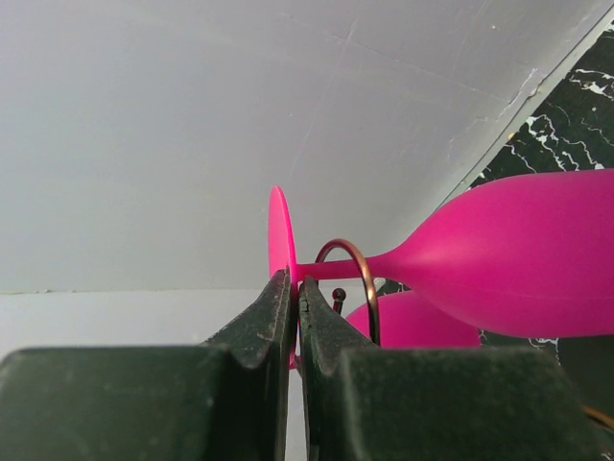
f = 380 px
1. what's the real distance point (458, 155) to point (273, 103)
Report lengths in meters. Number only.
0.265
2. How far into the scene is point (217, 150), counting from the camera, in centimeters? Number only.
42.1
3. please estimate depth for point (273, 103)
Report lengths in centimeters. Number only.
39.4
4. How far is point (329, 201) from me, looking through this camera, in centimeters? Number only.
52.4
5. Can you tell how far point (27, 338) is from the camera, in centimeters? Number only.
46.5
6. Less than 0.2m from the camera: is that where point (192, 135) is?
No
